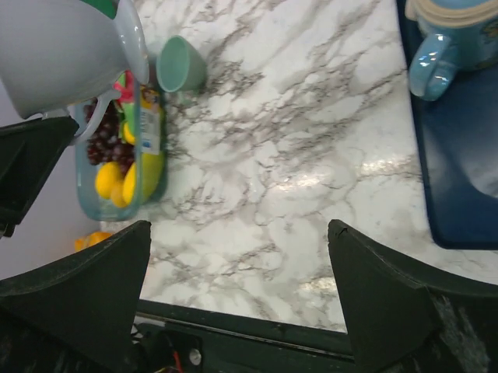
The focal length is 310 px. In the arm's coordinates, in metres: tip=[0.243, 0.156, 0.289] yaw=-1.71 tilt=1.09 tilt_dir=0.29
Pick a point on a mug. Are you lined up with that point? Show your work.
Mug: pixel (454, 47)
Where the gripper would land if lowered straight down: (391, 215)
Error right in the image ≈ 0.079 m
Error up in the image ≈ 0.145 m
Image right, in the arm's axes = (cos(yaw), sin(yaw)) = (cos(-1.71), sin(-1.71)) = (-0.139, -0.990)
Image up, in the arm's axes = (-sin(yaw), cos(yaw)) = (0.990, -0.139)
Move = error right × image right + error up × image up = 0.079 × (-0.139, -0.990) + 0.145 × (0.990, -0.139) = (0.133, -0.098) m
Goal = tip + move = (0.243, 0.156) + (0.133, -0.098) = (0.376, 0.058) m
Distance to move = √(0.133² + (-0.098)²) = 0.165 m
Lined up (within 0.02 m)? 0.165 ≥ 0.02, so no
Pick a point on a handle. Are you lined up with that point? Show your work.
Handle: pixel (431, 74)
Where the gripper would land if lowered straight down: (391, 215)
Error right in the image ≈ 0.062 m
Error up in the image ≈ 0.124 m
Image right, in the arm's axes = (cos(yaw), sin(yaw)) = (cos(-1.71), sin(-1.71)) = (-0.139, -0.990)
Image up, in the arm's axes = (-sin(yaw), cos(yaw)) = (0.990, -0.139)
Move = error right × image right + error up × image up = 0.062 × (-0.139, -0.990) + 0.124 × (0.990, -0.139) = (0.114, -0.079) m
Goal = tip + move = (0.243, 0.156) + (0.114, -0.079) = (0.357, 0.077) m
Distance to move = √(0.114² + (-0.079)²) = 0.139 m
Lined up (within 0.02 m)? 0.139 ≥ 0.02, so no
